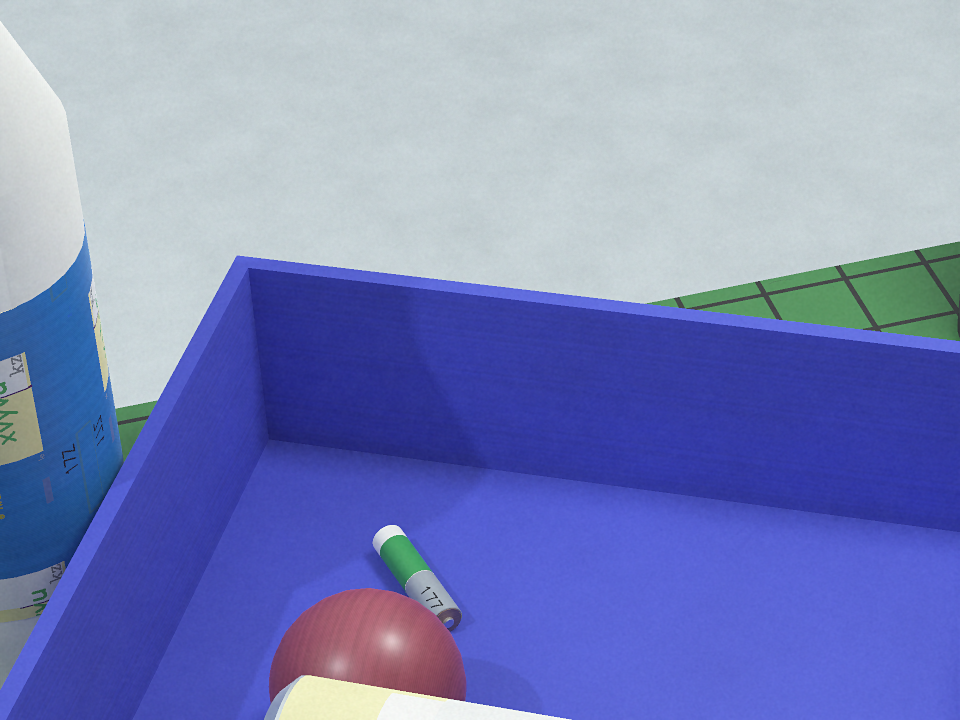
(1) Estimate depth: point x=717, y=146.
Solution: Point x=717, y=146 sits about 7.3 ft away.
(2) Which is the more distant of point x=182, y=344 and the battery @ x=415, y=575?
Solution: Point x=182, y=344 is further.
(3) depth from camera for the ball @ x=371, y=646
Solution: 2.5 ft.
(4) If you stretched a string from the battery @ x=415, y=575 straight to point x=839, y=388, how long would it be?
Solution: Looks like 0.5 ft.
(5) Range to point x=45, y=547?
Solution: Roughly 2.6 ft.
